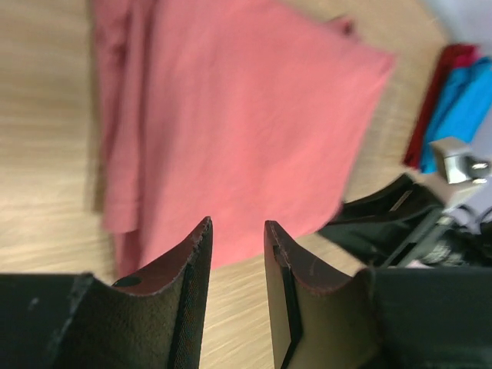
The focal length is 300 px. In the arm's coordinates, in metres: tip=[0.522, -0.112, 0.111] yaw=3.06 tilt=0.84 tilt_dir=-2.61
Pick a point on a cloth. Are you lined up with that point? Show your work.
Cloth: at (238, 103)
Where the gripper would land if lowered straight down: (169, 181)
Error right in the image ≈ 0.059 m
Error up in the image ≈ 0.043 m
Image right, in the arm's axes = (cos(yaw), sin(yaw)) = (cos(3.06), sin(3.06)) = (-0.997, 0.082)
Image up, in the arm's axes = (-sin(yaw), cos(yaw)) = (-0.082, -0.997)
Move = error right · image right + error up · image up = 0.059 · (-0.997, 0.082) + 0.043 · (-0.082, -0.997) = (-0.062, -0.038) m
Target = tip + move = (0.522, -0.112) + (-0.062, -0.038) = (0.460, -0.150) m
Distance to move = √((-0.062)² + (-0.038)²) = 0.073 m
Lined up (within 0.02 m)? 0.073 ≥ 0.02, so no
